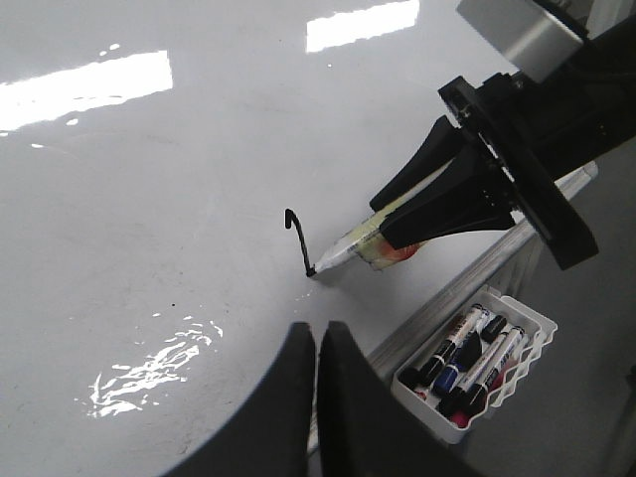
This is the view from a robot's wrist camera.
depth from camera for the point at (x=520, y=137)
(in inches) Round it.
10 inches

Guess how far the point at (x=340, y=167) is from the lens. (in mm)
371 millimeters

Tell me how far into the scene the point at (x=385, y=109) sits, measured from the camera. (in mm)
419 millimeters

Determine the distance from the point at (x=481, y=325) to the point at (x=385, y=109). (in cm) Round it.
30 centimeters

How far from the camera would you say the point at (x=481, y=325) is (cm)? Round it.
58 centimeters

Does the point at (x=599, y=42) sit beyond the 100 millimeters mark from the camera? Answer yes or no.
yes

